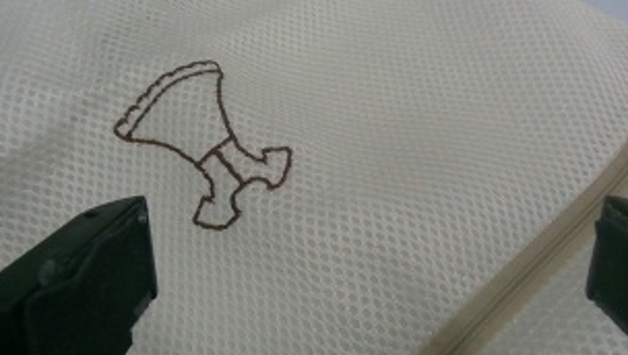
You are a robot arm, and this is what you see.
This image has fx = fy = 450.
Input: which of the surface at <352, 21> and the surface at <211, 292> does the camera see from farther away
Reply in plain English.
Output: The surface at <352, 21> is further.
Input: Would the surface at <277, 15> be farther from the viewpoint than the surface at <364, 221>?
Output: Yes
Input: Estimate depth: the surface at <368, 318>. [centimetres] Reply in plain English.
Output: Maybe 14.7 cm.
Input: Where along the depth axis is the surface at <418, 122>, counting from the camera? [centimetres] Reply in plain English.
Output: 19.6 cm or so.
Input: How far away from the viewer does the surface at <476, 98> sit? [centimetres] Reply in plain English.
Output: 20.2 cm or so.
